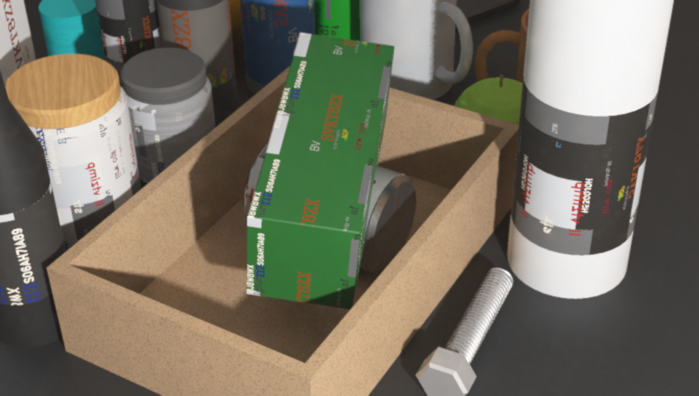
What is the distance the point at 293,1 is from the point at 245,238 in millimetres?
229

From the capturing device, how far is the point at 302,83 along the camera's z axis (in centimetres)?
78.4

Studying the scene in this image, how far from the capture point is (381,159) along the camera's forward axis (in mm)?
932

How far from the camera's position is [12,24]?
33.30 inches

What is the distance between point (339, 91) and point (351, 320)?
6.90 inches

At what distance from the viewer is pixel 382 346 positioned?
73.3cm

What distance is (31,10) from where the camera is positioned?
3.846 feet

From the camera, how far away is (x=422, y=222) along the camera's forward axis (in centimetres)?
87.6

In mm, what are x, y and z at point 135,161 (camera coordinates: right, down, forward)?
(-154, -26, 816)

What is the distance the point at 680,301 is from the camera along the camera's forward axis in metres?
0.805

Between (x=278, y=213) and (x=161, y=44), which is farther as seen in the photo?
(x=161, y=44)

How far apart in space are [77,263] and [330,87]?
0.208 meters

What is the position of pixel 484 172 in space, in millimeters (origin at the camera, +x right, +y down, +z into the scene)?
(96, -18, 810)

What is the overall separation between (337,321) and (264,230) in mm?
120

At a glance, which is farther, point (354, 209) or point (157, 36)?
point (157, 36)

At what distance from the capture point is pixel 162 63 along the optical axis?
0.893 m

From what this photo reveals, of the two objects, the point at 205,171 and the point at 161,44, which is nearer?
the point at 205,171
